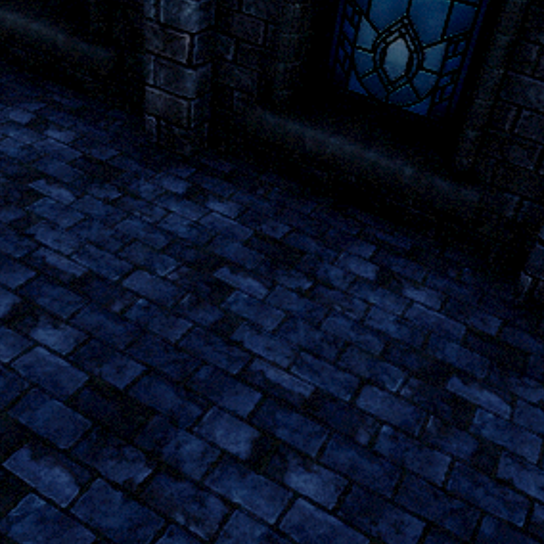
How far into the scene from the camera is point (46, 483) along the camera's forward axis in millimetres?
2690

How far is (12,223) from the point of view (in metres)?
3.93

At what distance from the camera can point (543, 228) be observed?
3.56m

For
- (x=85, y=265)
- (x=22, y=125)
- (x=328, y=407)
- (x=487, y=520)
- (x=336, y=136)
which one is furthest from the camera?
(x=22, y=125)

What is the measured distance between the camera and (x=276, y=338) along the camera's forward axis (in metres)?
3.42

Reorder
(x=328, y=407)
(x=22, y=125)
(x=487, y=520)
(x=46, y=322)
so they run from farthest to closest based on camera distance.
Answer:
(x=22, y=125) > (x=46, y=322) > (x=328, y=407) > (x=487, y=520)

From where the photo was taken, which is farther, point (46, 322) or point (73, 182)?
point (73, 182)

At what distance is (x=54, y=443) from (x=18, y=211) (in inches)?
69.9

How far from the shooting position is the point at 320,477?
9.23 ft

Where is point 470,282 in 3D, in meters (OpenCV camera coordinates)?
(1.32, 0.06, 3.97)

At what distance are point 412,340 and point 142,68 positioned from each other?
9.94 feet

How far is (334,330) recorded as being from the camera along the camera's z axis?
11.5 feet

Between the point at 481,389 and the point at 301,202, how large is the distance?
188 cm

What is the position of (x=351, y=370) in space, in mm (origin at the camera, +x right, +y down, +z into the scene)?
(437, 514, 3301)

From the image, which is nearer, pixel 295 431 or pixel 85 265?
pixel 295 431

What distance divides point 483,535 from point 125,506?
59.6 inches

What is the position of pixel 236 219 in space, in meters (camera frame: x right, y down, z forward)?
(-0.23, -0.38, 4.22)

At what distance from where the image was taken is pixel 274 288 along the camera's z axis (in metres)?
3.73

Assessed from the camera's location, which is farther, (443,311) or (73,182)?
(73,182)

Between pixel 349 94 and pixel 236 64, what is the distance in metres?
0.85

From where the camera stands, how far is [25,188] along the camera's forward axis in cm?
422

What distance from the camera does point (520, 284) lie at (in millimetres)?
3818

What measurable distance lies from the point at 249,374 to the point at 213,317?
1.47 feet
